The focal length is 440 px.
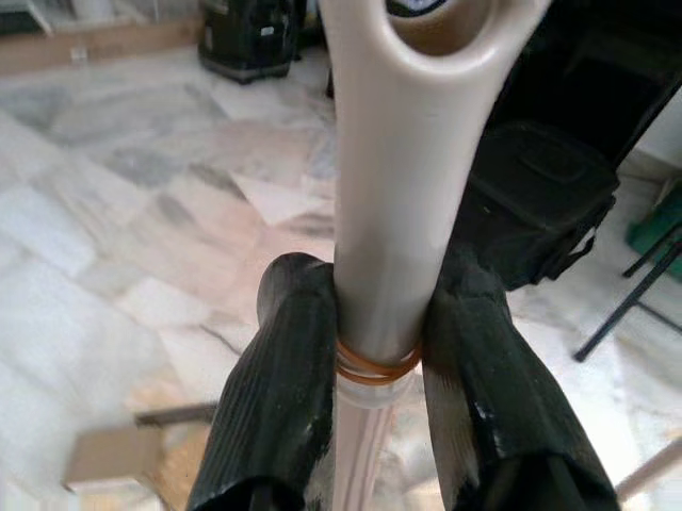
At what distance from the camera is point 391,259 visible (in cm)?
7.5

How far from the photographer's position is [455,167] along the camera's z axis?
6.6 cm

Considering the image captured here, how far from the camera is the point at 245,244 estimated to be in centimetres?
108.8

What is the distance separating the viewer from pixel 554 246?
104.7cm

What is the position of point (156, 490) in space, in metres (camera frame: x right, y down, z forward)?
(-0.304, 0.375, 0.690)

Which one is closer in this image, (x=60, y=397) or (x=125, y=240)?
(x=60, y=397)

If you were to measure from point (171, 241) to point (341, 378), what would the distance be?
1048mm

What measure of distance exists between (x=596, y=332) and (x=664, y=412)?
0.723 ft

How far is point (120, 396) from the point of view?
80.4cm

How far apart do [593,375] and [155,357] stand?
38.27 inches

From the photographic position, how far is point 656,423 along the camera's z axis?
958 millimetres

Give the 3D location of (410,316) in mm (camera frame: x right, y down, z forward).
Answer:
(13, 12, 87)

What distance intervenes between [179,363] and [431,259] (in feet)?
2.882

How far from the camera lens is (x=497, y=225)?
3.409 ft

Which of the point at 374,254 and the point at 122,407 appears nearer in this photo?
the point at 374,254

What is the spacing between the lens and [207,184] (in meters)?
1.213

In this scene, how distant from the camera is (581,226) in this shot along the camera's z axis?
107.2 cm

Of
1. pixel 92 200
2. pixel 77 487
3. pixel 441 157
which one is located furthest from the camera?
pixel 92 200

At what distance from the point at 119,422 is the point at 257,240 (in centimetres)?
50.6

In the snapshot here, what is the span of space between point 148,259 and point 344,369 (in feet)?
3.347

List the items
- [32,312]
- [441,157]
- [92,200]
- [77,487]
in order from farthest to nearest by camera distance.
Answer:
[92,200] > [32,312] > [77,487] > [441,157]

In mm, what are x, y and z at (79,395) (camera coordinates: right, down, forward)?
(-492, 258, 794)

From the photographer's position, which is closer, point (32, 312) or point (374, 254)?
point (374, 254)
